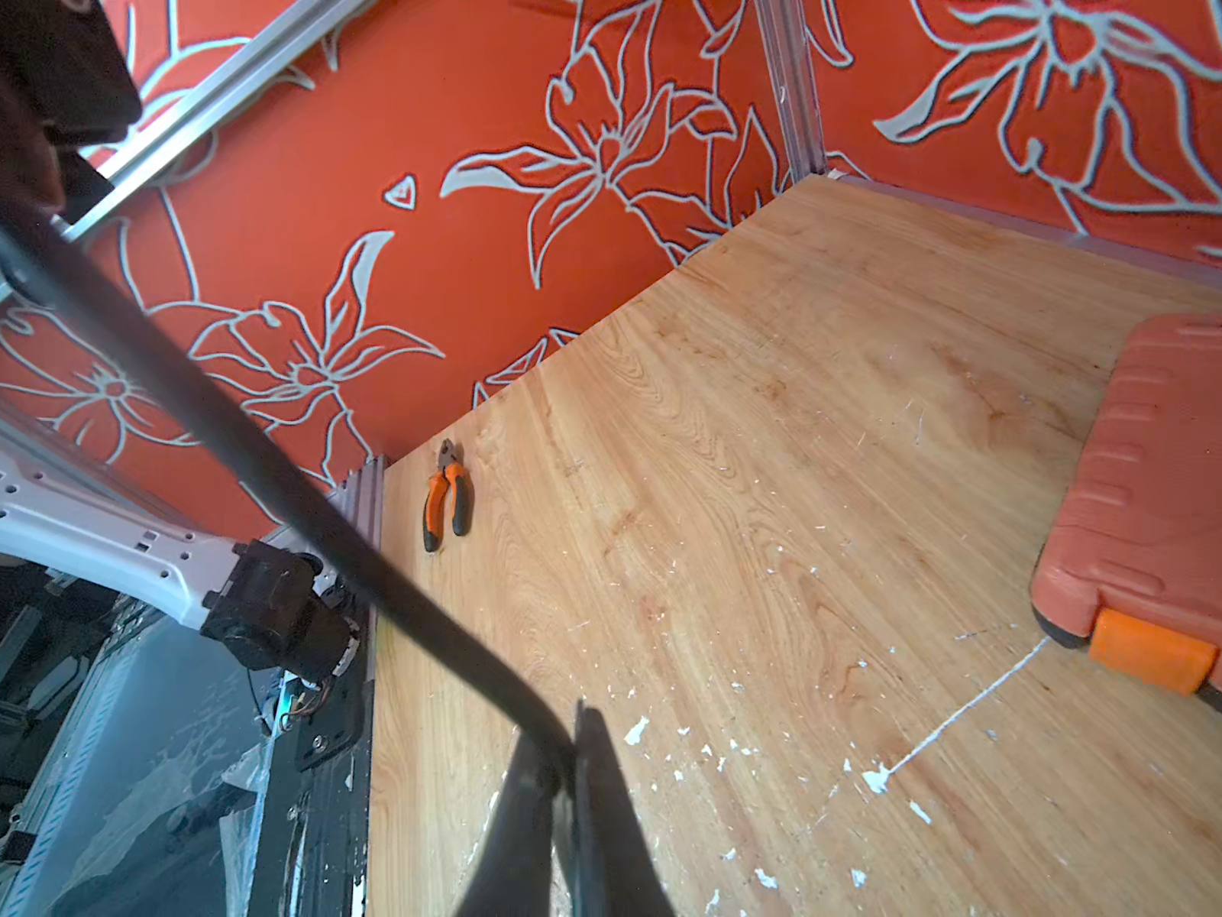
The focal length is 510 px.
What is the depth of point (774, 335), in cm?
53.6
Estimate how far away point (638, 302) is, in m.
0.64
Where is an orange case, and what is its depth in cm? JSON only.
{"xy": [1168, 539], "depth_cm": 25.2}
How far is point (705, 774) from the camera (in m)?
0.32
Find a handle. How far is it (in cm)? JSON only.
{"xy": [435, 482], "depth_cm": 52.8}
